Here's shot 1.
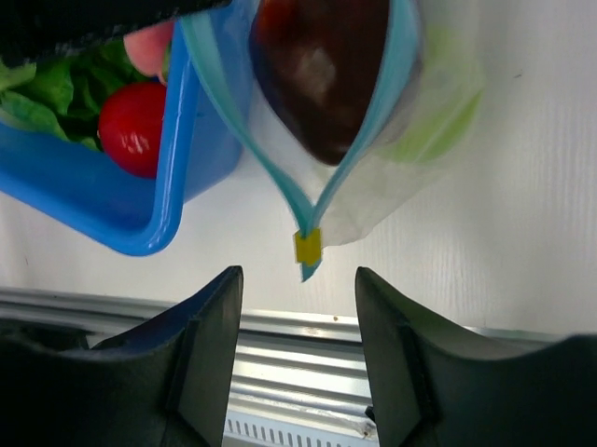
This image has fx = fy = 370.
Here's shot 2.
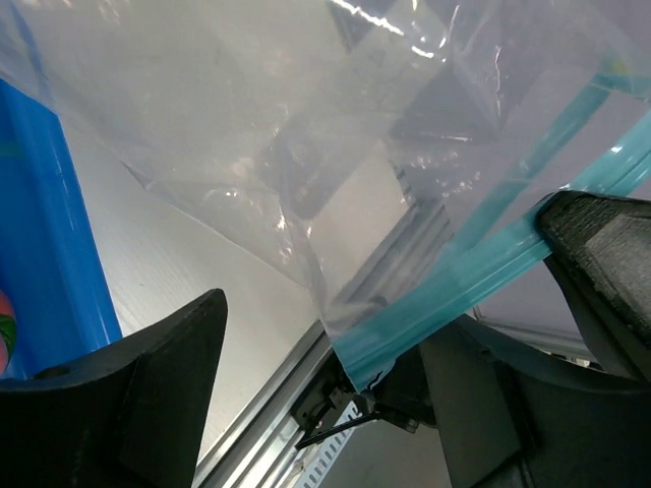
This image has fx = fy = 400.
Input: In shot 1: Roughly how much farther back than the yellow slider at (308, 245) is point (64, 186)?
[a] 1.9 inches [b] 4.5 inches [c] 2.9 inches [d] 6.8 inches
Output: [b]
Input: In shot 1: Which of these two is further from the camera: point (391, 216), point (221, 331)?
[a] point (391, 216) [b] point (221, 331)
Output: [a]
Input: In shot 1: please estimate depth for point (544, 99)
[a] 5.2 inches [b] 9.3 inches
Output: [b]
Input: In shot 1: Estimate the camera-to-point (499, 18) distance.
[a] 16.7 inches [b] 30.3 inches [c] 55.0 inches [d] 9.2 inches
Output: [d]
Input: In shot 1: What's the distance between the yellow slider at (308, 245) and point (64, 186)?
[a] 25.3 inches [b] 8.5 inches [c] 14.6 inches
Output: [b]
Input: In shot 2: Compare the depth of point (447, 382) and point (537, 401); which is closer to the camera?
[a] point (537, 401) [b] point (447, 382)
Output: [a]
